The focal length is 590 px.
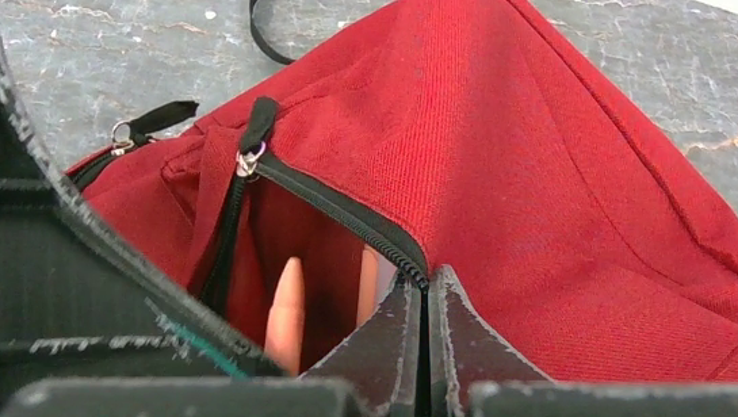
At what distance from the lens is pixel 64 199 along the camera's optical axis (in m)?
0.150

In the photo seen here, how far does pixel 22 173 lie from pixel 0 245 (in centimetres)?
1.8

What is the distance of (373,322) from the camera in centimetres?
10.3

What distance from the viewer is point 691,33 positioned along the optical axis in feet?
1.455

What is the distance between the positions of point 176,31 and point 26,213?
1.099ft

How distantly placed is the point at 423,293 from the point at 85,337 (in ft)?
0.269

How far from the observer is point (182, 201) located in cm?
25.6

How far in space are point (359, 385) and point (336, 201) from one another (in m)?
0.096

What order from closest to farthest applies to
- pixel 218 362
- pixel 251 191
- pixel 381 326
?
pixel 381 326 < pixel 218 362 < pixel 251 191

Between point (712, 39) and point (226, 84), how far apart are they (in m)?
0.379

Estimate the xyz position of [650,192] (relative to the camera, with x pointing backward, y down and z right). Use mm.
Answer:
(-293, -8, 148)

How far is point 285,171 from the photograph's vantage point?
193 millimetres

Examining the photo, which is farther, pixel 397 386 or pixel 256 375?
pixel 256 375

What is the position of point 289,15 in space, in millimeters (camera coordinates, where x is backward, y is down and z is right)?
(-454, -147, -60)

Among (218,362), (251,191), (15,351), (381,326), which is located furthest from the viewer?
(251,191)

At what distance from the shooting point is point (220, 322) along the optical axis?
6.48 inches

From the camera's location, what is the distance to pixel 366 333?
3.86 inches

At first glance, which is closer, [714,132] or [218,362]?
[218,362]

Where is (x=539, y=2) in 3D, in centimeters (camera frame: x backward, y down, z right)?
(-45.5, -16.5, 13.6)

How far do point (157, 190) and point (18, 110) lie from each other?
10.8 centimetres

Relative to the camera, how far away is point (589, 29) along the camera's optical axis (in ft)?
1.462

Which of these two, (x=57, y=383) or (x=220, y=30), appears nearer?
(x=57, y=383)

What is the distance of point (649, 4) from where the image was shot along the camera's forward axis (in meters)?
0.453
